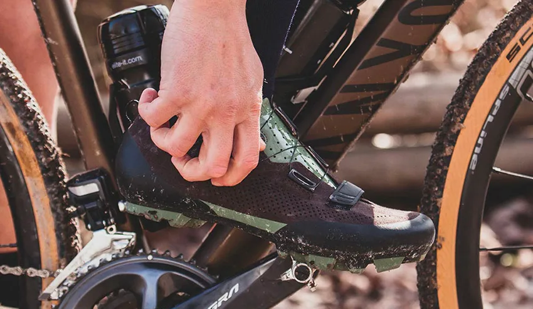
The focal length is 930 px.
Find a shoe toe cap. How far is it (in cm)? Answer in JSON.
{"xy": [365, 236], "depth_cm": 77.3}
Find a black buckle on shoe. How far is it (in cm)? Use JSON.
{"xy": [346, 195], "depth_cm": 79.8}
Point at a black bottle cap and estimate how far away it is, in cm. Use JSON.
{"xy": [132, 29], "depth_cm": 82.8}
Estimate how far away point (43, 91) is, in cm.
103.1
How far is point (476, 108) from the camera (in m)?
0.851
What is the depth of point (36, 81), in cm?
102.1
